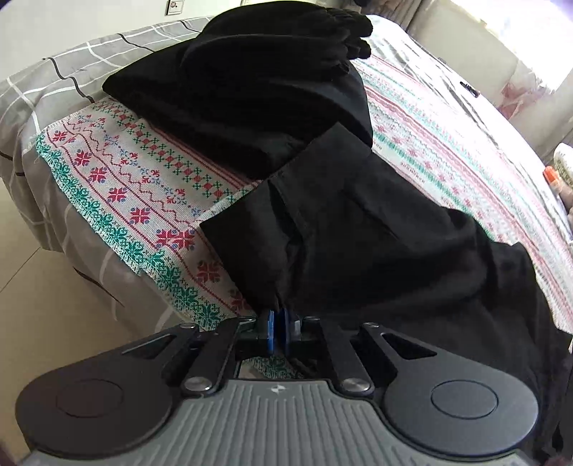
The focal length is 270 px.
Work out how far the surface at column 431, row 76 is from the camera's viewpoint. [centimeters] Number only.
71.0
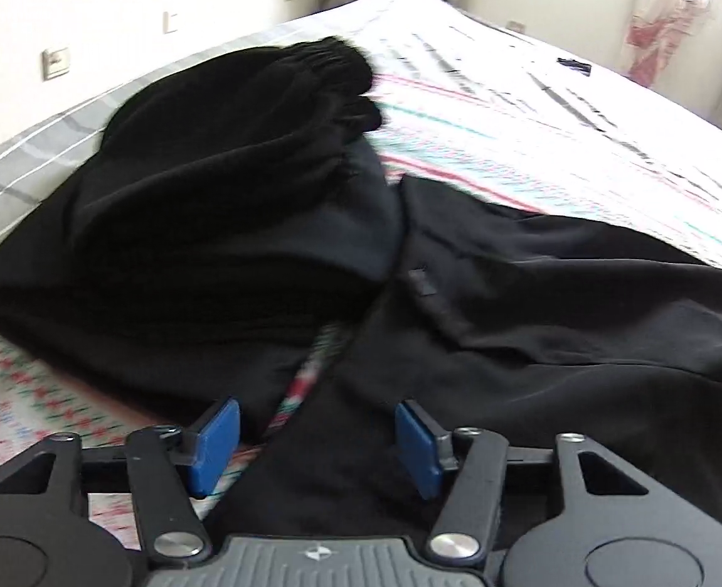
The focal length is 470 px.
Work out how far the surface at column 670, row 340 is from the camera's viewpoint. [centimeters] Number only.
26.8
